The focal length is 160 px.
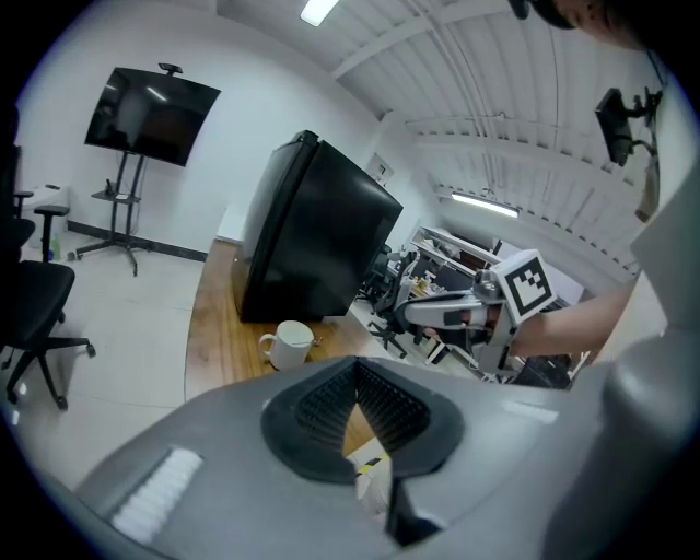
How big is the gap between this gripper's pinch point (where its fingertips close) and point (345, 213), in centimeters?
36.8

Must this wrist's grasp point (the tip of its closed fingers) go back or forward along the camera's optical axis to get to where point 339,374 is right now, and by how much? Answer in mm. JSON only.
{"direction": "back", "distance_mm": 22}

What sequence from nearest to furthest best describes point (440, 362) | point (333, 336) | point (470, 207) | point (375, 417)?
point (375, 417), point (333, 336), point (440, 362), point (470, 207)

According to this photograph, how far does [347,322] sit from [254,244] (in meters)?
0.46

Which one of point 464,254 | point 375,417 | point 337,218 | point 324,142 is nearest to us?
point 375,417

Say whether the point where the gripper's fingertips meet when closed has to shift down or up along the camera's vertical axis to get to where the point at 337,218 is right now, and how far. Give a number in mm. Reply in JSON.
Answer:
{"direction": "up", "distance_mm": 203}

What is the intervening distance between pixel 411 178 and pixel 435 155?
0.59 meters

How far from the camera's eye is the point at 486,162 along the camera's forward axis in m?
1.66

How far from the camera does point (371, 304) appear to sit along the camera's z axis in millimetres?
2948

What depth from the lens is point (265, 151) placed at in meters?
1.36

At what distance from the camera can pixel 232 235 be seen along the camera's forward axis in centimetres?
79.9

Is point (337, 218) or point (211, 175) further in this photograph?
point (211, 175)

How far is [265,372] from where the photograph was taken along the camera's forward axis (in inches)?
11.93

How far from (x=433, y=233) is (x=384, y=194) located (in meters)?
3.64

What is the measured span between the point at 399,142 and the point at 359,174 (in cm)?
256.0

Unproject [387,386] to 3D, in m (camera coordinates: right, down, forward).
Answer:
(0.019, 0.058, 0.077)

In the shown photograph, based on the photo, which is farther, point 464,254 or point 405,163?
point 464,254

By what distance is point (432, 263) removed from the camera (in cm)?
360.7

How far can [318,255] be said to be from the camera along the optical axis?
0.43 metres

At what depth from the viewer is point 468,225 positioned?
3.42 m

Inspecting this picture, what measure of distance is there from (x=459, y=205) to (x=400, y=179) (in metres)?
1.99

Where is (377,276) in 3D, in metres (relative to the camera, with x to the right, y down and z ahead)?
(0.427, -0.023, 2.712)

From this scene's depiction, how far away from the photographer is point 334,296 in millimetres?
549

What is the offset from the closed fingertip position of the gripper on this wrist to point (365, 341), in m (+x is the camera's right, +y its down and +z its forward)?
(0.043, 0.187, 0.482)

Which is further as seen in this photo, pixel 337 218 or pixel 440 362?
pixel 440 362

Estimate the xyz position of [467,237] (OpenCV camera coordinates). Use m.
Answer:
(3.191, -1.099, 3.971)

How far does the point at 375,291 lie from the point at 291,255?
8.662 ft
